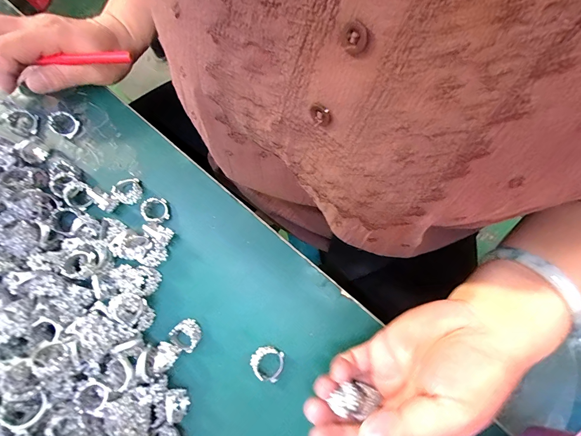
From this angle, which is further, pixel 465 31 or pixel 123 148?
pixel 123 148

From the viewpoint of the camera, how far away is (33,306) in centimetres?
23.1

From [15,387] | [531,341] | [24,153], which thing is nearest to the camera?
[531,341]

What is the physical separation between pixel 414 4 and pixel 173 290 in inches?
9.81

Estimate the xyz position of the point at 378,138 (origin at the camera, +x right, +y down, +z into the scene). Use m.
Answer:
(0.041, -0.037, 0.143)

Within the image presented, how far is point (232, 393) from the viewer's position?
24.5 centimetres

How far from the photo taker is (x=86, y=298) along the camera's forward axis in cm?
24.5

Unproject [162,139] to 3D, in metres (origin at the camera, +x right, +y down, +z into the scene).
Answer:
(-0.121, -0.074, 0.290)

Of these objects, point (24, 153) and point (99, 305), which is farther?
point (24, 153)

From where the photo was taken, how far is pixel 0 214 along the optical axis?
24.4cm

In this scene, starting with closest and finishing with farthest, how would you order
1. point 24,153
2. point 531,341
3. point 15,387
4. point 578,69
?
point 578,69 → point 531,341 → point 15,387 → point 24,153

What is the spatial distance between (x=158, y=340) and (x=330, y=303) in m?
0.145

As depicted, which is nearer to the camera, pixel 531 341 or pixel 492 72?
pixel 492 72

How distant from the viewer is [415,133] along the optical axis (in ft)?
0.439

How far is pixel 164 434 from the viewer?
22.3 centimetres

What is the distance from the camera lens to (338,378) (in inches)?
7.98

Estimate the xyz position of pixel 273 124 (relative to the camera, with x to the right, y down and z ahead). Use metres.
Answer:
(-0.010, -0.054, 0.175)

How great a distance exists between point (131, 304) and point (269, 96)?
19.3cm

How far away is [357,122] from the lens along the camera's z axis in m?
0.145

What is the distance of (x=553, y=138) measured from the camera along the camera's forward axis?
0.398ft

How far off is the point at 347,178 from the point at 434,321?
11.0 cm

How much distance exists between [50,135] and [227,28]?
240 millimetres

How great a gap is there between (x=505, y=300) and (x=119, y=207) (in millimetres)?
305
